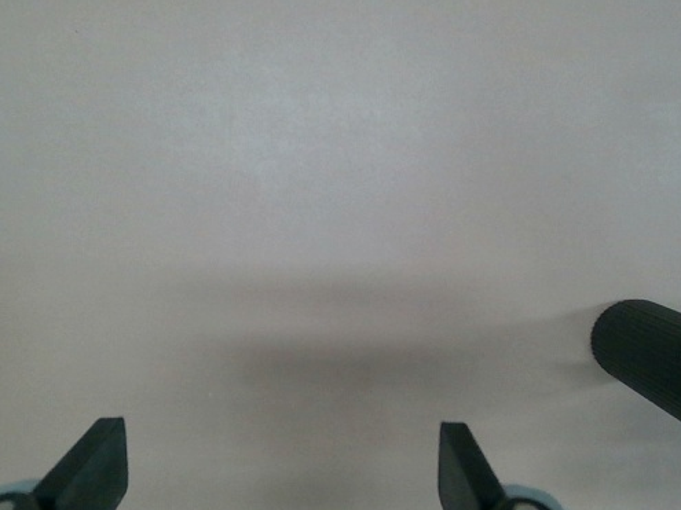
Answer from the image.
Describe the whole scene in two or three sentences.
A plain, pale grey surface fills most of the view, with soft, blurry shadows across its middle and lower part. Two dark gripper fingers poke in from the bottom edge. A black cylinder with fine ridges enters from the right side.
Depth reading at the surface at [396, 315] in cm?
59.9
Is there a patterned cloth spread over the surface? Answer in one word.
No
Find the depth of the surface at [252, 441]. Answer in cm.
60.8
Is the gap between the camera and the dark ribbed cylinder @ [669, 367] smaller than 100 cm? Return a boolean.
True
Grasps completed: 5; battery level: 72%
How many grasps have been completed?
5 grasps have been completed.
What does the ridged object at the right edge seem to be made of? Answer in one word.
Plastic
